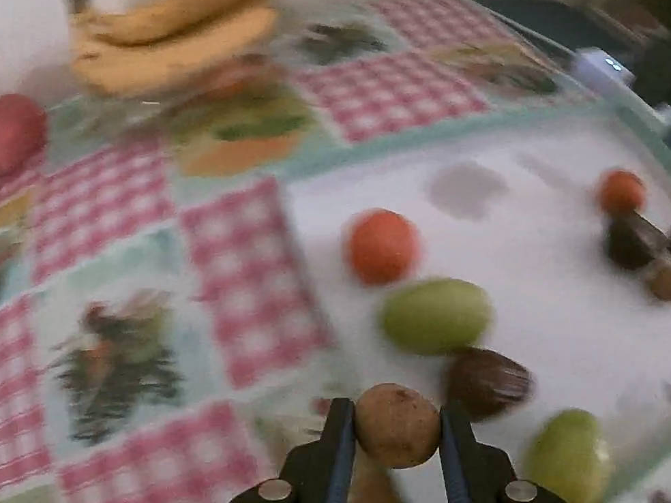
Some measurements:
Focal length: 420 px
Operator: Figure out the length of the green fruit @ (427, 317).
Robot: It's 5.0 centimetres long.
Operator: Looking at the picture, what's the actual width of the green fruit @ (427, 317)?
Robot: Roughly 3.4 centimetres.
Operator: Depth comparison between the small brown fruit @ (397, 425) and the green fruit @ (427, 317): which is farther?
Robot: The green fruit sits farther back.
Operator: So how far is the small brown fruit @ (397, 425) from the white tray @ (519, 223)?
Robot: About 18.3 centimetres apart.
